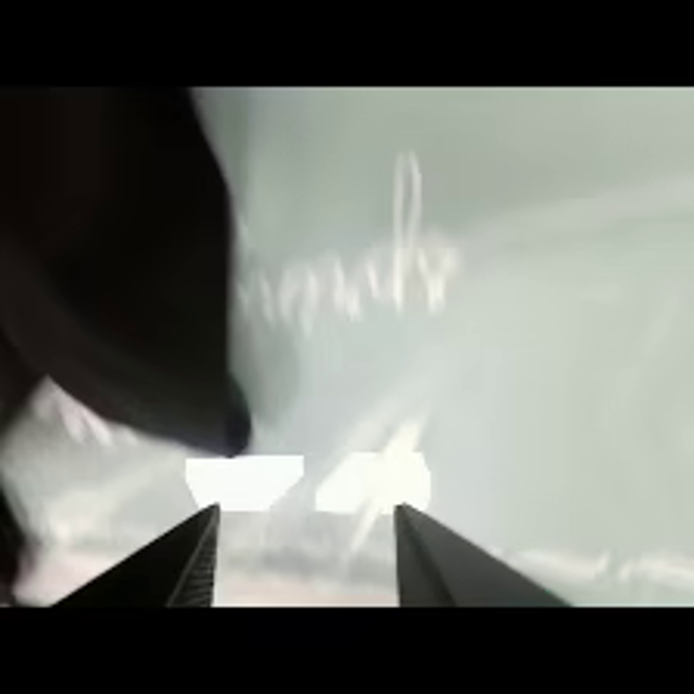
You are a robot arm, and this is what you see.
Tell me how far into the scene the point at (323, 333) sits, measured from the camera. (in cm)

23.9 centimeters.

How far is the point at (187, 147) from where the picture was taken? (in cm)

23.0 centimeters.

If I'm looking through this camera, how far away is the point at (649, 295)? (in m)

0.182 meters.

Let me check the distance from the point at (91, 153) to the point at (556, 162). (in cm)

15.6 centimeters.

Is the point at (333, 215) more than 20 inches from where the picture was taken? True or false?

False.

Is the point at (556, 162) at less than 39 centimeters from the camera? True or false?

True.

